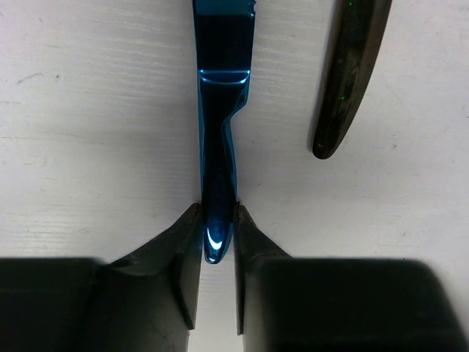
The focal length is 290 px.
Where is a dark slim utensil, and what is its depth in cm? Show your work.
Location: (351, 81)
Endpoints: (323, 71), (368, 82)
Size in pixels = √((368 - 323)² + (82 - 71)²) = 46 px
Actual size ≈ 1.7 cm
Distance from the camera = focal length · actual size / size in pixels = 290 · 1.7 / 46 = 10.7 cm
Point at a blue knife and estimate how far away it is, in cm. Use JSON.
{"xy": [220, 110], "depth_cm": 11.2}
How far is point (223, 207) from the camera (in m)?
0.143
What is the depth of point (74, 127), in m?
0.116
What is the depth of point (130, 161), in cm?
12.8
